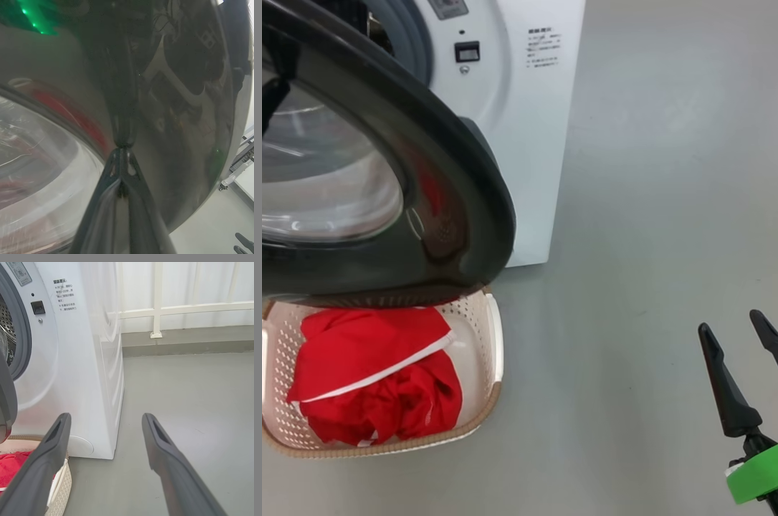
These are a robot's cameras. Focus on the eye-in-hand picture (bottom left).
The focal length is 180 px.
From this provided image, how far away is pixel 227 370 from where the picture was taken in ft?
3.242

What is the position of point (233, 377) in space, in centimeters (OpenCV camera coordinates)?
(50.7, -5.6, 93.6)

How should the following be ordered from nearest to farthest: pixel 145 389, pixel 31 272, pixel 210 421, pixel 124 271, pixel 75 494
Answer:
pixel 31 272 → pixel 75 494 → pixel 210 421 → pixel 145 389 → pixel 124 271

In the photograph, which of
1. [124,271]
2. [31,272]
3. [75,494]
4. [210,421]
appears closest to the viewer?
[31,272]

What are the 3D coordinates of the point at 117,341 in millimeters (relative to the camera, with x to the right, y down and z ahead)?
(-36, -175, 662)

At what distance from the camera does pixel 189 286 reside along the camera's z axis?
3.686ft

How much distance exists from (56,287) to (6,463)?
0.458 meters

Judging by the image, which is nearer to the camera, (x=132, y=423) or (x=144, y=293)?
(x=132, y=423)

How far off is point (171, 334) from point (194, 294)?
0.268 metres

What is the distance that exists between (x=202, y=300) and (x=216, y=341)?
27.7 cm

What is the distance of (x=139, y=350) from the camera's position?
1.172 m

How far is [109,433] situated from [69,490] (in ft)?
0.677

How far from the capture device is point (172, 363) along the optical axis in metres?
1.081

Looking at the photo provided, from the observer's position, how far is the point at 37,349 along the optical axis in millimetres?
368

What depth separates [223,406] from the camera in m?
0.776

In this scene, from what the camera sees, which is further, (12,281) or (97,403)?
(97,403)

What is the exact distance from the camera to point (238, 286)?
3.679 feet

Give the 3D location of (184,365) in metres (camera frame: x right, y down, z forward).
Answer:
(0.315, -0.132, 1.058)

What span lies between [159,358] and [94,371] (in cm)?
82.2

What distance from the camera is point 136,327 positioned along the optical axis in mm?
1262

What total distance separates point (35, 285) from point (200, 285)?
3.633ft

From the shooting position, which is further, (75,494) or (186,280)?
(186,280)

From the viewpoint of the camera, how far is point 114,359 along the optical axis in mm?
576
